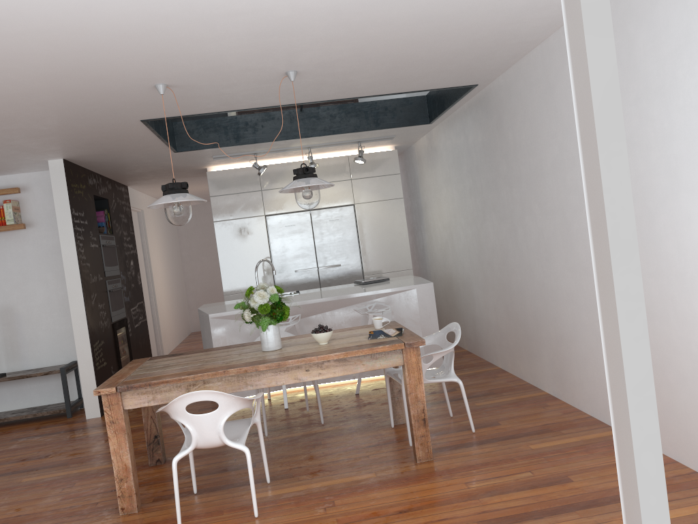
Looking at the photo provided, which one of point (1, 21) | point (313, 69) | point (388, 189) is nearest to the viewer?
point (1, 21)

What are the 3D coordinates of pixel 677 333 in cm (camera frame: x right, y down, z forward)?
(164, 36, 302)

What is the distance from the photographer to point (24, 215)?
625cm

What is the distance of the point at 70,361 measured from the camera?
633cm

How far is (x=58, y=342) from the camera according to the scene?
632 centimetres

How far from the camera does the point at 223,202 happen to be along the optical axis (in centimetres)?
744

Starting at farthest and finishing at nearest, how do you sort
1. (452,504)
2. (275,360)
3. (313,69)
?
(313,69) > (275,360) > (452,504)

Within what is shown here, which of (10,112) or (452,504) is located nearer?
(452,504)

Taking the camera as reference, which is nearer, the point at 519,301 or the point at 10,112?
the point at 10,112

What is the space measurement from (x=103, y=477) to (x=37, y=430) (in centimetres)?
202

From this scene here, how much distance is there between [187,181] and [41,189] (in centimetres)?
245

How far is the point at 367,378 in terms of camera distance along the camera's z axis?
5.89 metres

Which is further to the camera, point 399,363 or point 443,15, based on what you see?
point 399,363

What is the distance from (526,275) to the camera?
479cm

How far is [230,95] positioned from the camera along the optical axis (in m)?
4.32

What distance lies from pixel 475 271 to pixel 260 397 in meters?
3.33

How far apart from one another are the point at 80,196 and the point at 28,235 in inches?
28.8

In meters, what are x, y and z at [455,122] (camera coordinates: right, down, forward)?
(1.06, -1.39, 6.03)

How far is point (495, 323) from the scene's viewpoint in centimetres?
565

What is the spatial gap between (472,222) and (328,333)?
8.58 feet

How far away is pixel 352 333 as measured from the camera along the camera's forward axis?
13.7 ft

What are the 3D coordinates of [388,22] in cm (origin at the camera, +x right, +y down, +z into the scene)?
(21, -129, 326)

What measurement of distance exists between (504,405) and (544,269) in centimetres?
105
